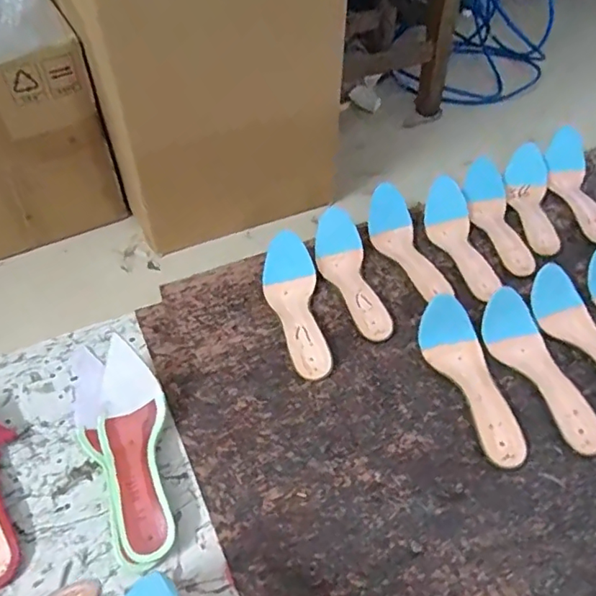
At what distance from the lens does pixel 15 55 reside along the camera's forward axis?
621 mm

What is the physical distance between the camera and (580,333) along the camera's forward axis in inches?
27.81

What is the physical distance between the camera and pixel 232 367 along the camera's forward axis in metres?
0.680

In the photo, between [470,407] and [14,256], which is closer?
[470,407]

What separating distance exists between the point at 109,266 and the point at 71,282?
6.5 centimetres

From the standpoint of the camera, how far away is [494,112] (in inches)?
46.17

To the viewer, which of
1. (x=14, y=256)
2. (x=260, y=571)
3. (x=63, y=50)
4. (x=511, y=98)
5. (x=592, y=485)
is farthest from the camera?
(x=511, y=98)

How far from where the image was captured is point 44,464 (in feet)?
1.938

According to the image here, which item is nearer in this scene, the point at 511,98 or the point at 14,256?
the point at 14,256

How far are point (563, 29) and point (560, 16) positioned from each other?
0.105ft

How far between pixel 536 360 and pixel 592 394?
7.5 cm

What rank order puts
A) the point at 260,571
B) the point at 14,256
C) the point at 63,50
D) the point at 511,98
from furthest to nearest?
the point at 511,98 → the point at 14,256 → the point at 63,50 → the point at 260,571

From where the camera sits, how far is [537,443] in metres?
0.614

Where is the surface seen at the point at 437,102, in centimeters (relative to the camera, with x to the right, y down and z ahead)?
(29.7, -41.6, 111.8)

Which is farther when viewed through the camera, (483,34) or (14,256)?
(483,34)

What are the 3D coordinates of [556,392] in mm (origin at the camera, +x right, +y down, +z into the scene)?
(322, 118, 652)

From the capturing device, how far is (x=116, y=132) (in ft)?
2.520

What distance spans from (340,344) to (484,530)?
278 mm

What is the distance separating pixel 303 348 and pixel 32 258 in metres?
0.467

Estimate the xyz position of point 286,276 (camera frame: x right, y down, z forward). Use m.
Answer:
(-0.017, -0.031, 0.762)

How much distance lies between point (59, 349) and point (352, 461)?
410 millimetres

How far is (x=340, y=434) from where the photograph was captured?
2.029 feet

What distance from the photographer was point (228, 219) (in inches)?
35.48
